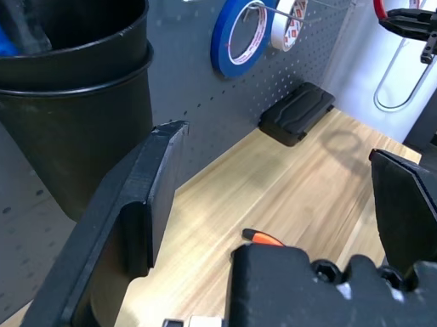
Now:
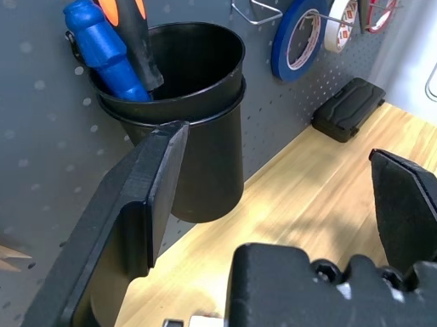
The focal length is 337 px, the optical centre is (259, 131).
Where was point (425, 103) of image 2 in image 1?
[373, 112]
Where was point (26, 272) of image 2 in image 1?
out of view
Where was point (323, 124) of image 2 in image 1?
[270, 127]
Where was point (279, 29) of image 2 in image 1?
[219, 17]
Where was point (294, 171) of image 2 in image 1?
[237, 174]
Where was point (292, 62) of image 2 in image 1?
[235, 56]
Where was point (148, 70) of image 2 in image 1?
[26, 29]
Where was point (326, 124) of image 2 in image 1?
[274, 127]
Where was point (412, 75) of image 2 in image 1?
[362, 84]
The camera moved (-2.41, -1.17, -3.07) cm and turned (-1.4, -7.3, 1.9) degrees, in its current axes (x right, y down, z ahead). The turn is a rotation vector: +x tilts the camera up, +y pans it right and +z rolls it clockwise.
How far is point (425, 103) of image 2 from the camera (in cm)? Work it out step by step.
Match in image 1: (373, 112)
Lens distortion: small
With the camera's turn undone = (373, 112) rotated by (1.4, 7.3, -1.9) degrees = (423, 98)
Shift in y = 98 - 103 = -5 px, too small to triangulate
Depth by eye ~ 104.9 cm
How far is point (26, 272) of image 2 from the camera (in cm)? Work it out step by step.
Match in image 1: out of view, so can't triangulate
Depth by eye ~ 25.5 cm
